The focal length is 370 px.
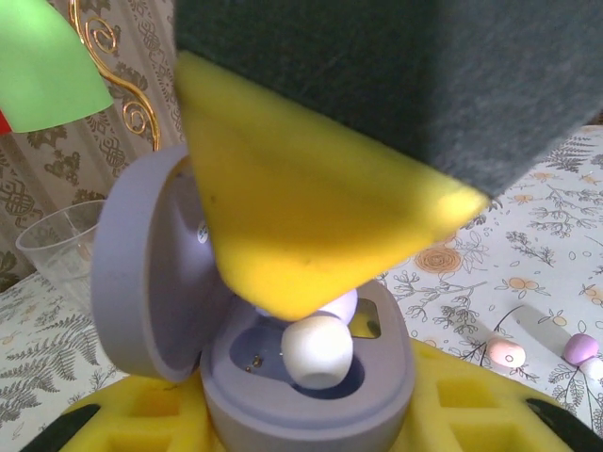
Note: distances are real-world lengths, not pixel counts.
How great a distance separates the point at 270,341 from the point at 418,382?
28mm

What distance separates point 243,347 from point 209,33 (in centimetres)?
5.2

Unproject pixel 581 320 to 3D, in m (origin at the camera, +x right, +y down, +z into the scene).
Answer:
(0.187, 0.064, 0.245)

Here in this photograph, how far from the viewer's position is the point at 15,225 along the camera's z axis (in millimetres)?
442

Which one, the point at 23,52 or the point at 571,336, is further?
the point at 23,52

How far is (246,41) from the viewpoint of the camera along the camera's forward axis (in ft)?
0.113

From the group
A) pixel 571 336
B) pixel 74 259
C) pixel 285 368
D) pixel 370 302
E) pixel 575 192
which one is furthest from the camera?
pixel 575 192

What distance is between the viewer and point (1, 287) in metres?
0.436

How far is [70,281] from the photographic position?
321 mm

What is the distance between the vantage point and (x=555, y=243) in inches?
12.39

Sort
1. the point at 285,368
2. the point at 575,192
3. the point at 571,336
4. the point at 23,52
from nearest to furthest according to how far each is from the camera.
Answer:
the point at 285,368, the point at 571,336, the point at 23,52, the point at 575,192

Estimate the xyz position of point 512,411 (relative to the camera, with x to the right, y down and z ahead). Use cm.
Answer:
(3.3, 2.9, 5.8)

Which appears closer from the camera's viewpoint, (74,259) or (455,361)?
(455,361)

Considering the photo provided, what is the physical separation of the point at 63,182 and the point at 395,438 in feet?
1.803

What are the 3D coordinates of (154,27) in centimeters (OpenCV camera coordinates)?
(-23.8, -31.7, 57.9)

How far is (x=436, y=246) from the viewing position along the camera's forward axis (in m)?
0.345

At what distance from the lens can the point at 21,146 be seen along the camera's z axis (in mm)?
440

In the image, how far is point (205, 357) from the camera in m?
0.065

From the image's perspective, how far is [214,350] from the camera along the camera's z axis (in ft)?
0.213

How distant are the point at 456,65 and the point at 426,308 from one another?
0.894ft

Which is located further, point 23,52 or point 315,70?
point 23,52

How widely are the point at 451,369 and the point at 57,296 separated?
442mm

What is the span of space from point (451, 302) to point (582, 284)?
96mm
